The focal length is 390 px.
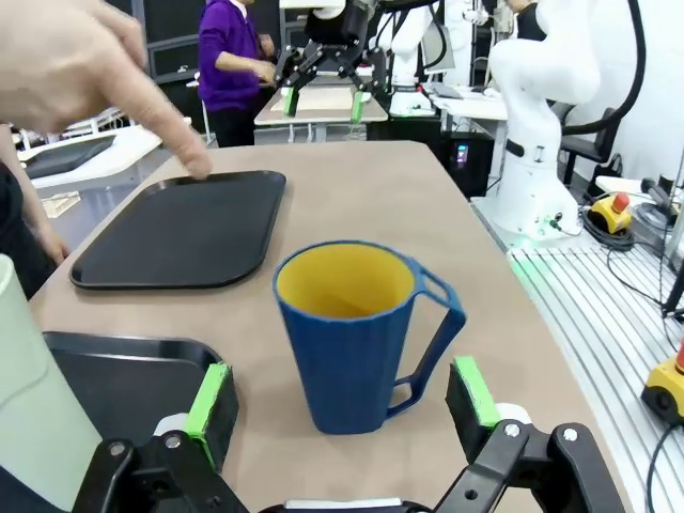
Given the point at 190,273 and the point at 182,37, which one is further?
the point at 182,37

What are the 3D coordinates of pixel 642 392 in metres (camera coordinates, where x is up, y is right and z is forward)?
(-0.175, 0.409, 0.388)

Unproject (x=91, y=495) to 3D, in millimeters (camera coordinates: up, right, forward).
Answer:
(-57, -62, 68)

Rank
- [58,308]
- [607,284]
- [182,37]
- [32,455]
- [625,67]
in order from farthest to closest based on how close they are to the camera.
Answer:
[182,37]
[625,67]
[607,284]
[58,308]
[32,455]

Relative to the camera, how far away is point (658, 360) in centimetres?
43.9

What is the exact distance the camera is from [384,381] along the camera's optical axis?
0.216m

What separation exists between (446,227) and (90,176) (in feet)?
2.854

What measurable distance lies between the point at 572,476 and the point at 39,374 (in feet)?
0.734

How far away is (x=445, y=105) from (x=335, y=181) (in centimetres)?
146.6

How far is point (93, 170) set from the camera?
856 mm

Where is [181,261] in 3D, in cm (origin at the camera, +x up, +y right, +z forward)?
(0.3, -19.4, 44.3)

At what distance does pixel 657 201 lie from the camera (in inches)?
29.26

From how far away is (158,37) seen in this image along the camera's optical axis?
12.979 feet

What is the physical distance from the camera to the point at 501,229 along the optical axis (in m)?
0.771

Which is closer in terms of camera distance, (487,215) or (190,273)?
(190,273)

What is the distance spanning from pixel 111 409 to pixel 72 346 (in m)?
0.102

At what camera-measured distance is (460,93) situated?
2.239m

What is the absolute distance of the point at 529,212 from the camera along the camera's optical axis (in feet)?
2.351

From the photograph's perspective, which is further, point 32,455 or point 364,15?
point 364,15

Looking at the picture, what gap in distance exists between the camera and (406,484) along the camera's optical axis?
0.715 ft

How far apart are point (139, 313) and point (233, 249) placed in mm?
143

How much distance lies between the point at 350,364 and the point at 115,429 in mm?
197

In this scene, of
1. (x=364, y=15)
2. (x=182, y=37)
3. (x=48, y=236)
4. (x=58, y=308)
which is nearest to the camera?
(x=58, y=308)
